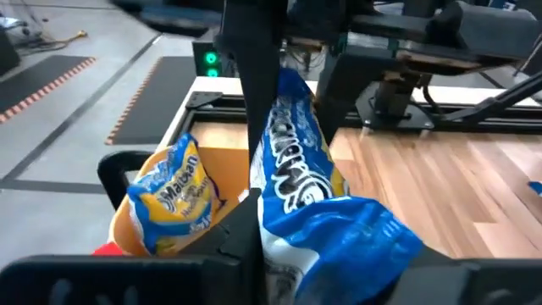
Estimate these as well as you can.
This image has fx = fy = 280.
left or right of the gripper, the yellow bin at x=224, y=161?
left
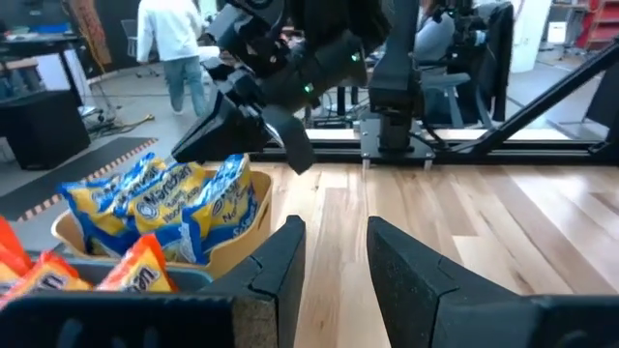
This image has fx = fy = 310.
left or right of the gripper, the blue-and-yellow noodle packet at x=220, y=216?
left
